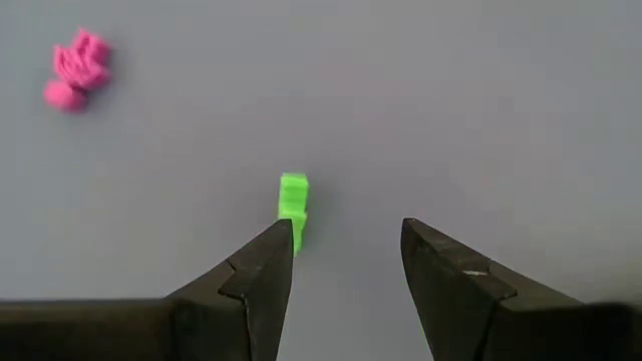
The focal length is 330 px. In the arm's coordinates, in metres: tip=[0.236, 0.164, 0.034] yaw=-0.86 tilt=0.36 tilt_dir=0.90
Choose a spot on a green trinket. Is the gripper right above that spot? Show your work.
Green trinket: at (292, 196)
Where the gripper would land: (350, 222)
Gap right in the picture: about -0.024 m
Gap up in the picture: about 0.012 m
Picture right, in the arm's axes = (cos(yaw), sin(yaw)) = (cos(-0.86), sin(-0.86)) = (0.652, -0.758)
Picture up, in the arm's axes = (-sin(yaw), cos(yaw)) = (0.758, 0.652)
Move = gap right * picture right + gap up * picture up = -0.024 * (0.652, -0.758) + 0.012 * (0.758, 0.652) = (-0.007, 0.026) m
Target = tip + move = (0.236, 0.164) + (-0.007, 0.026) = (0.229, 0.190) m
Distance to move = sqrt((-0.007)^2 + 0.026^2) = 0.027 m
Lined up (within 0.02 m)? 0.027 >= 0.02, so no
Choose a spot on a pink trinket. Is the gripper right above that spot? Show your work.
Pink trinket: at (76, 69)
Where the gripper would land: (350, 222)
Gap right in the picture: about -0.114 m
Gap up in the picture: about 0.064 m
Picture right, in the arm's axes = (cos(yaw), sin(yaw)) = (cos(-0.86), sin(-0.86)) = (0.652, -0.758)
Picture up, in the arm's axes = (-sin(yaw), cos(yaw)) = (0.758, 0.652)
Move = gap right * picture right + gap up * picture up = -0.114 * (0.652, -0.758) + 0.064 * (0.758, 0.652) = (-0.026, 0.128) m
Target = tip + move = (0.236, 0.164) + (-0.026, 0.128) = (0.210, 0.292) m
Distance to move = sqrt((-0.026)^2 + 0.128^2) = 0.131 m
Lined up (within 0.02 m)? 0.131 >= 0.02, so no
